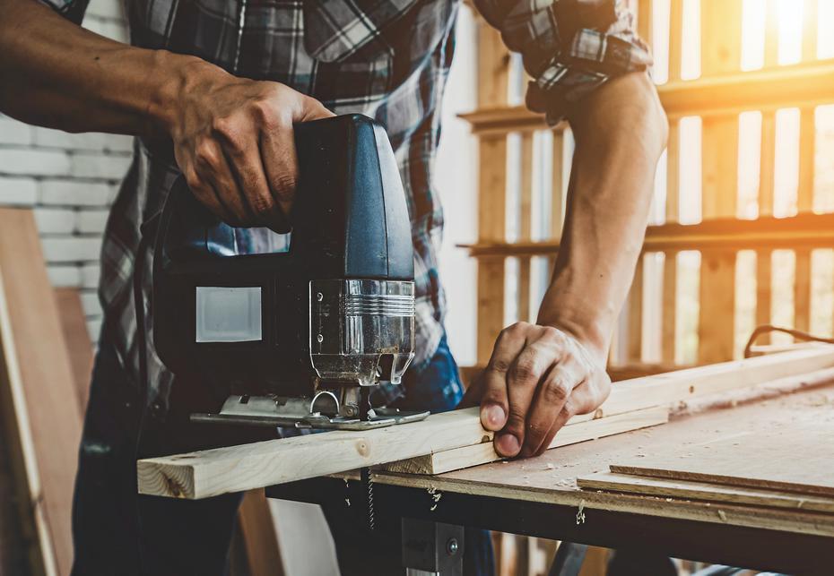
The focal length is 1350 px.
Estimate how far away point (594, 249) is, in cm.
119.2
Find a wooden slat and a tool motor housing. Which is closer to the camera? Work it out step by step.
Wooden slat: at (561, 438), depth ≈ 107.2 cm
Tool motor housing: at (299, 281), depth ≈ 95.5 cm
Compare the depths: 95.5 < 107.2
Answer: tool motor housing
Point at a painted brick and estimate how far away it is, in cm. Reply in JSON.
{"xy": [68, 139], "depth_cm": 246.6}
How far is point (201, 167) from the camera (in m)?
0.974
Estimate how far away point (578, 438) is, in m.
1.090
